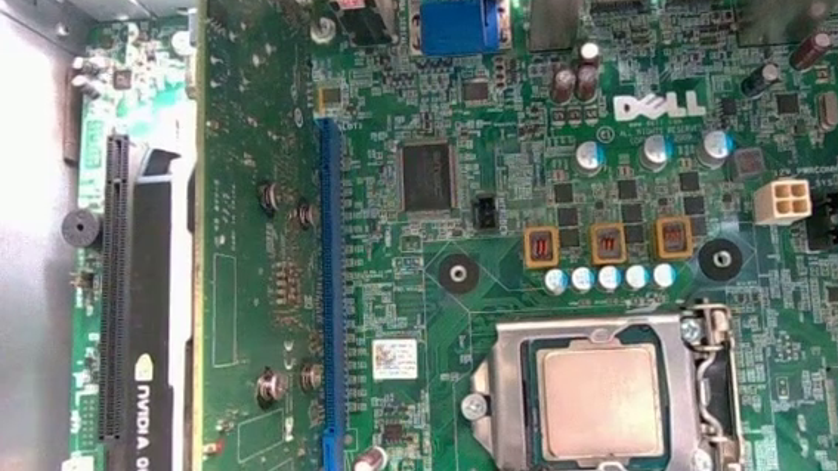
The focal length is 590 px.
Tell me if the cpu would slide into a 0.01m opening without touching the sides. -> nope
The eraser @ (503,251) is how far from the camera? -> eraser not found
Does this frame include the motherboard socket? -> yep
